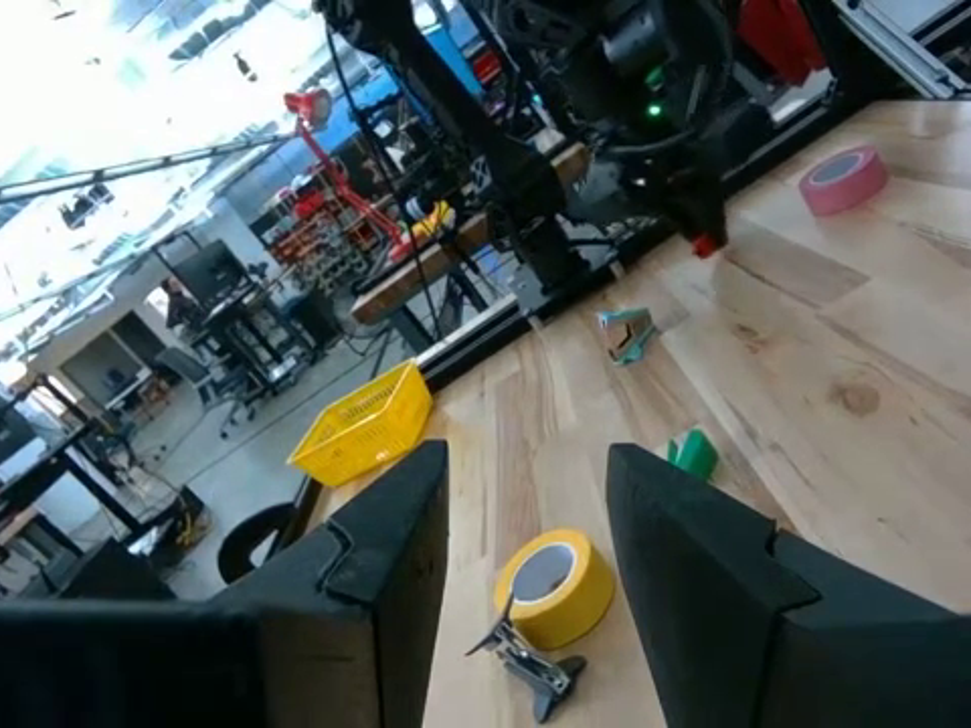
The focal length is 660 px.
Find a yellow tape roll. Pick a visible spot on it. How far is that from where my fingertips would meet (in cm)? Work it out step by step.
Where the fingertips would meet: at (539, 485), depth ~ 11.0 cm
Yellow tape roll: at (557, 573), depth ~ 35.0 cm
Forward = object depth - fingertip depth = 35.0 - 11.0 = 24.0 cm
Right of the fingertips ~ 3.2 cm
Down from the fingertips ~ 8.9 cm
Straight-line distance = sqrt(forward**2 + right**2 + down**2) = sqrt(24.0**2 + 3.2**2 + 8.9**2) = 25.8 cm
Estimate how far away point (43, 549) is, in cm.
344.5
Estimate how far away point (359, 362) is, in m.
4.04
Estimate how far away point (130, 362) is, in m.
4.23
